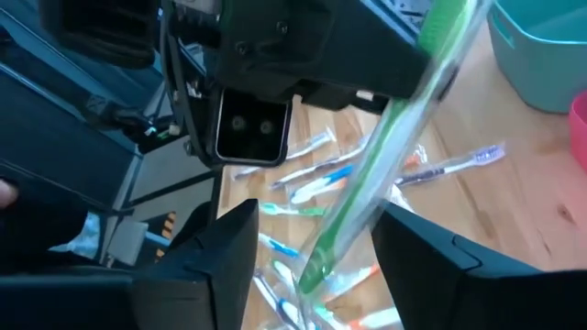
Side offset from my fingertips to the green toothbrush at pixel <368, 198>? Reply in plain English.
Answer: The TCP must translate sideways to align with the green toothbrush at pixel <368, 198>, by 1.4 cm right.
